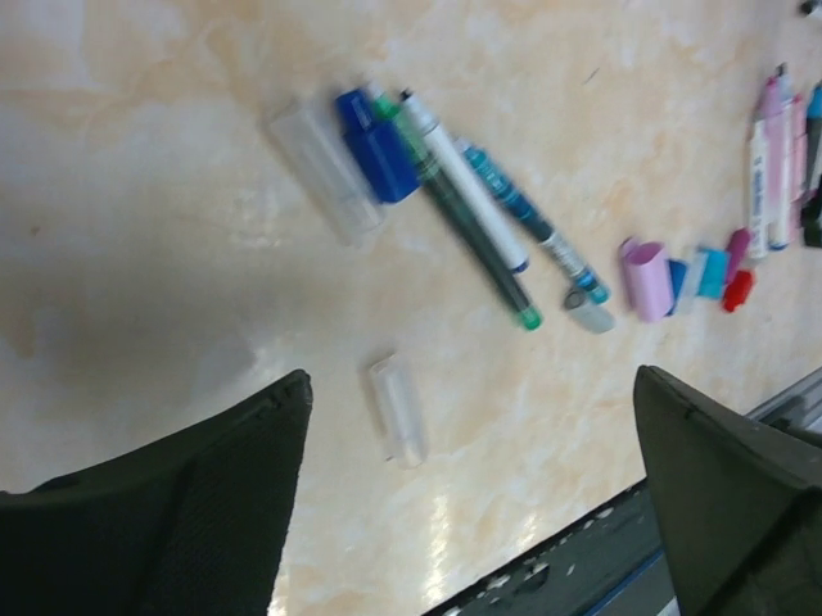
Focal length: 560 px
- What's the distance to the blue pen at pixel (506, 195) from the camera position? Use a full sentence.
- The blue pen at pixel (506, 195) appears at a camera distance of 0.210 m.
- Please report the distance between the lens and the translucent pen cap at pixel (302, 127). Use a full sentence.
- The translucent pen cap at pixel (302, 127) has a depth from the camera of 0.150 m.
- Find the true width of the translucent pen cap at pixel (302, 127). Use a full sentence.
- The physical width of the translucent pen cap at pixel (302, 127) comes out to 0.016 m.
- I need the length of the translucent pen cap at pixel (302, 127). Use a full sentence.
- Physically, the translucent pen cap at pixel (302, 127) is about 0.043 m in length.
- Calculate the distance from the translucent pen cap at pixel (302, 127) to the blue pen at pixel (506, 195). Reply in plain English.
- Straight-line distance, the translucent pen cap at pixel (302, 127) to the blue pen at pixel (506, 195): 0.084 m.
